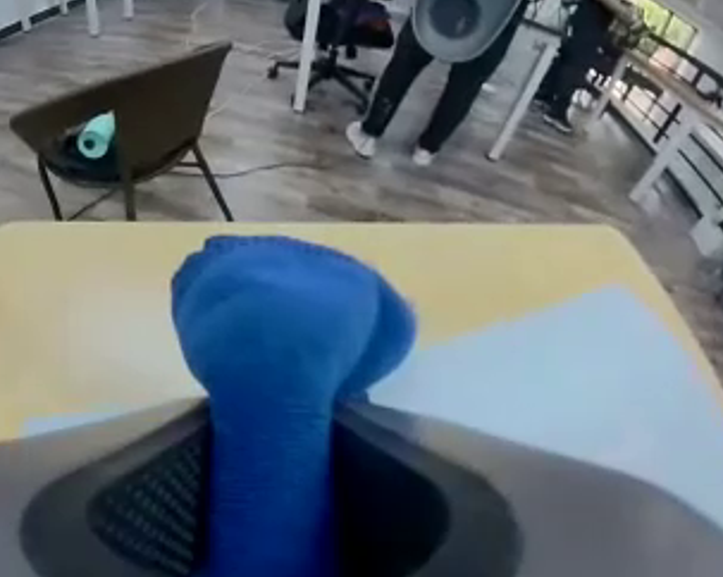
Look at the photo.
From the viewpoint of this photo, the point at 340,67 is 1.92 meters away.
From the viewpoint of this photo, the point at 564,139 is 2.53 meters away.
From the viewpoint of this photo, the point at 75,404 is 0.16 meters away.
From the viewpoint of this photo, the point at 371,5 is 1.48 meters away.
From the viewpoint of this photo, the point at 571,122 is 2.87 meters away.
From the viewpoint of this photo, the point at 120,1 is 2.26 meters away.
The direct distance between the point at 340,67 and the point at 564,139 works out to 1.82 meters.
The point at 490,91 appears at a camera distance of 2.73 meters.
